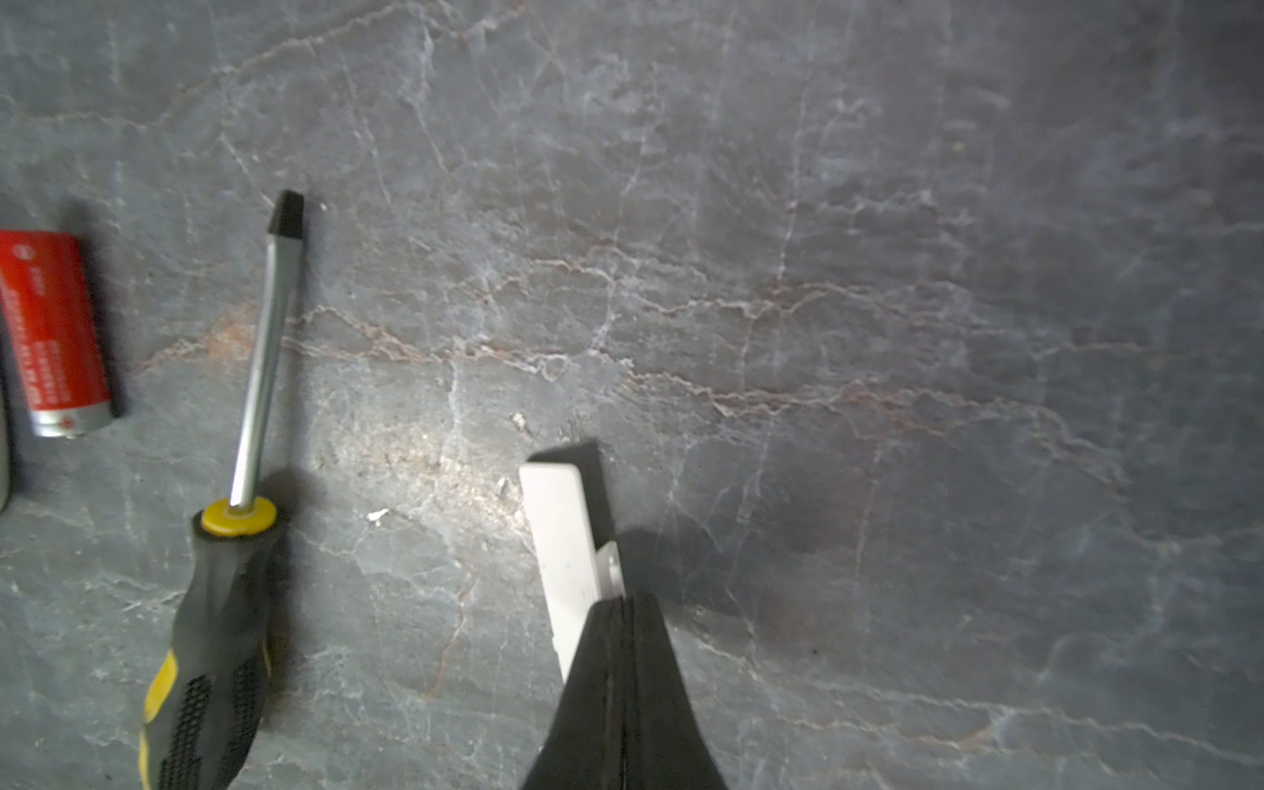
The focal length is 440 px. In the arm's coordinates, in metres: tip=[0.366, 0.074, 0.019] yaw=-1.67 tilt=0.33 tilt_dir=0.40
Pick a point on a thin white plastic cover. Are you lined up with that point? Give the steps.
Thin white plastic cover: pixel (581, 574)
Going straight down, the gripper lands at: (632, 601)
Offset right in the picture ≈ -0.011 m
Offset up in the picture ≈ 0.009 m
Picture right, in the arm's axes = (cos(yaw), sin(yaw)) = (cos(-1.67), sin(-1.67)) = (-0.099, -0.995)
Picture up, in the arm's axes = (-sin(yaw), cos(yaw)) = (0.995, -0.099)
Move = offset right * picture right + offset up * picture up = -0.011 * (-0.099, -0.995) + 0.009 * (0.995, -0.099) = (0.010, 0.010) m
Target = tip + move = (0.366, 0.074) + (0.010, 0.010) = (0.376, 0.084) m
Distance to move = sqrt(0.010^2 + 0.010^2) = 0.014 m
Lined up (within 0.02 m)? 0.014 < 0.02, so yes
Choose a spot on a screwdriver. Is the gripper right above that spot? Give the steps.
Screwdriver: pixel (204, 700)
Going straight down, the gripper lands at: (632, 601)
Offset right in the picture ≈ -0.104 m
Offset up in the picture ≈ -0.027 m
Picture right, in the arm's axes = (cos(yaw), sin(yaw)) = (cos(-1.67), sin(-1.67)) = (-0.099, -0.995)
Picture up, in the arm's axes = (-sin(yaw), cos(yaw)) = (0.995, -0.099)
Move = offset right * picture right + offset up * picture up = -0.104 * (-0.099, -0.995) + (-0.027) * (0.995, -0.099) = (-0.017, 0.106) m
Target = tip + move = (0.366, 0.074) + (-0.017, 0.106) = (0.349, 0.180) m
Distance to move = sqrt((-0.017)^2 + 0.106^2) = 0.107 m
Lined up (within 0.02 m)? 0.107 >= 0.02, so no
